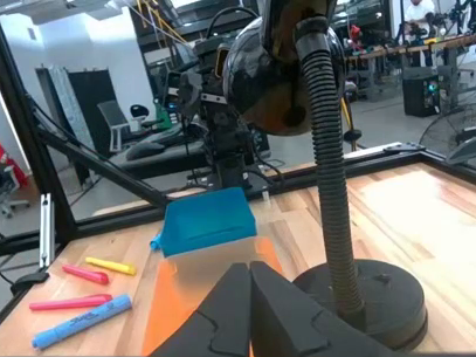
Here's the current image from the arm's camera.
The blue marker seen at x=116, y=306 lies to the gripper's left.
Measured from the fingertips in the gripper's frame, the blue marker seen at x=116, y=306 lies 13.3 cm left, 21.8 cm down and 30.6 cm forward.
